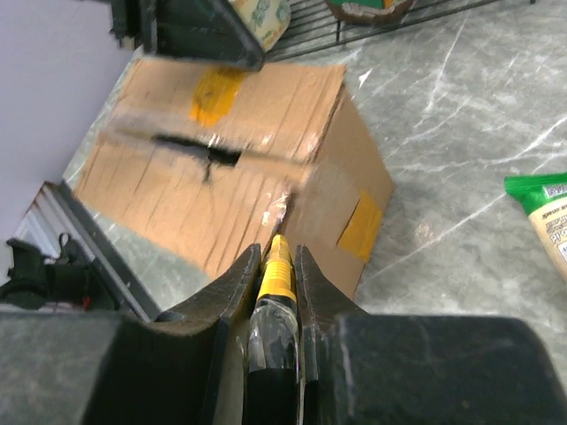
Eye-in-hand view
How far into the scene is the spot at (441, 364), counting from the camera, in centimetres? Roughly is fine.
3
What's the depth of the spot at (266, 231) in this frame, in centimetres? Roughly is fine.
22
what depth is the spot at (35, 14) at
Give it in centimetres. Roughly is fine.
60
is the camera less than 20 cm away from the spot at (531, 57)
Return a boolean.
false
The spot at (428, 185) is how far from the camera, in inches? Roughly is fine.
14
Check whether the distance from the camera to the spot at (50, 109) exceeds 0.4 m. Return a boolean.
true
